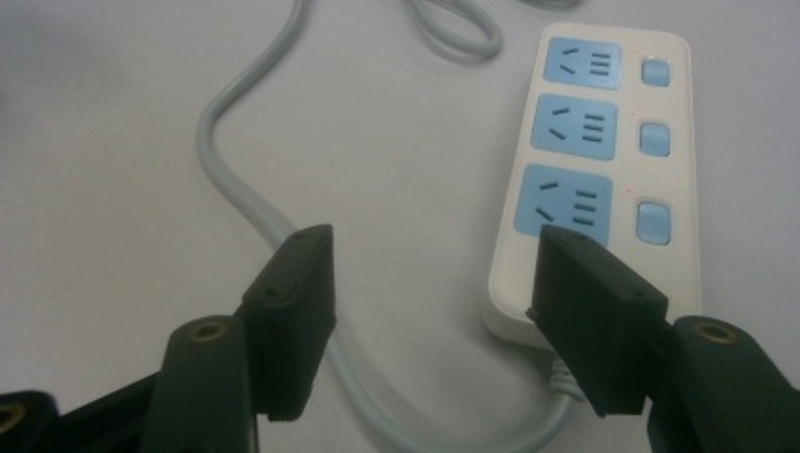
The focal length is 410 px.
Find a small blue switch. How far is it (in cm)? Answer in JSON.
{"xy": [653, 229], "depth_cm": 15.1}
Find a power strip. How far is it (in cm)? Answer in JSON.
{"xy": [600, 184], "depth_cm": 16.2}
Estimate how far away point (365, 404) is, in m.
0.155
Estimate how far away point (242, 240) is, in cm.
19.8
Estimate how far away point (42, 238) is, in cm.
20.7
